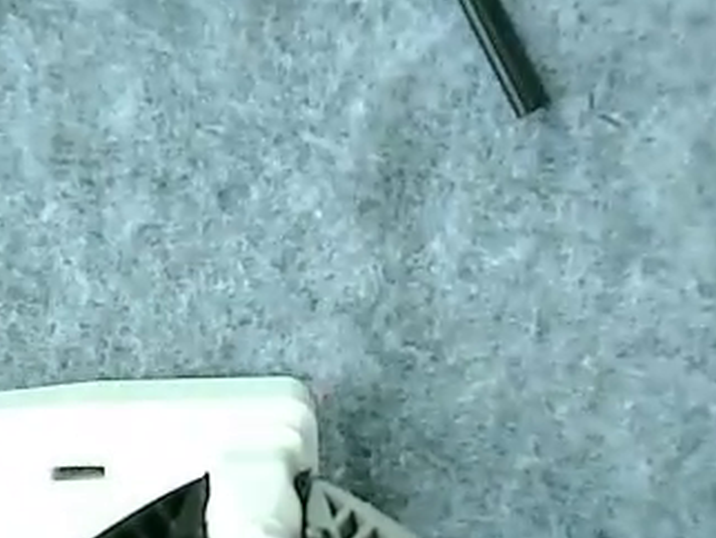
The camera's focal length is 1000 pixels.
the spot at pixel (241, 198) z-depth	5 inches
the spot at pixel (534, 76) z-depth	5 inches
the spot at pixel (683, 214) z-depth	5 inches
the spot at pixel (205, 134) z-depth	5 inches
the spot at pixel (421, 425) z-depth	5 inches
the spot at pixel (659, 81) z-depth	5 inches
